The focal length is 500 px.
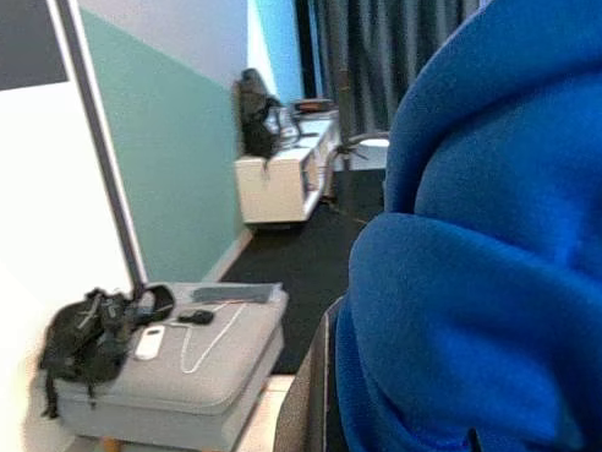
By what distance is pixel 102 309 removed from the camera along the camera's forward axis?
1110 millimetres

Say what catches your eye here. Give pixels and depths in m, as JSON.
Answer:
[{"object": "cloth", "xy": [454, 361], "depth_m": 0.056}, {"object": "grey ottoman", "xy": [167, 366], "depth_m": 1.063}]

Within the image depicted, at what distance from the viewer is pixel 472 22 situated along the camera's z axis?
0.06 meters

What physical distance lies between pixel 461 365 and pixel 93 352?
1092mm

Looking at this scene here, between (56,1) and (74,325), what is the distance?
77.9 centimetres

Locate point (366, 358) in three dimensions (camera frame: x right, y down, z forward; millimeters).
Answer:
(9, 17, 64)

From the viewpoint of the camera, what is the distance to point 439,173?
6.4 cm

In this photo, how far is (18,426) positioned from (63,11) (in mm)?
972

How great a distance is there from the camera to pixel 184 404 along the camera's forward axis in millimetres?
1014

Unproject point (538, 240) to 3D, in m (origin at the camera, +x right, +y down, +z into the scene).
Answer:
(0.027, 0.002, 0.055)

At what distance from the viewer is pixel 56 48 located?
122.6 centimetres

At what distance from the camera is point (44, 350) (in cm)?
106.3

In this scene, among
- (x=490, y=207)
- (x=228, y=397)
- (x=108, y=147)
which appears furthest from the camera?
(x=108, y=147)

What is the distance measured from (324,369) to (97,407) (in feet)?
3.79

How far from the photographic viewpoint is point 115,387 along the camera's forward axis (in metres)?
1.04

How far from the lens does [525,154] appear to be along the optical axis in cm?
5.5

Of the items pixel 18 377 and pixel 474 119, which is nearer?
pixel 474 119
